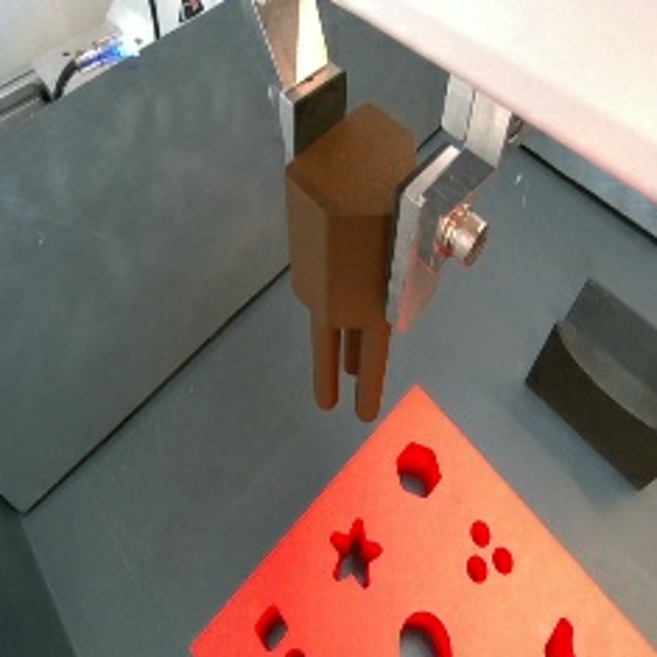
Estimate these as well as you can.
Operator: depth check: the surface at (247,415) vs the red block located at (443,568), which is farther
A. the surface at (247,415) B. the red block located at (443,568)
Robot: A
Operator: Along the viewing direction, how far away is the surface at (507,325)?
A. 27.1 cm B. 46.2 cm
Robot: B
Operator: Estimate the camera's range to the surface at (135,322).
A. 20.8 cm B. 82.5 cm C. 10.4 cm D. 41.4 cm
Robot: D
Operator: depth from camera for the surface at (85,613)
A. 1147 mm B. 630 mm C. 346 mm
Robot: C
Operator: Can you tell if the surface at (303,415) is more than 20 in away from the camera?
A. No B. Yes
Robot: A
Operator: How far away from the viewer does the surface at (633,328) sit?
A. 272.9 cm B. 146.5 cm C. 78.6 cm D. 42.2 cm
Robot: D
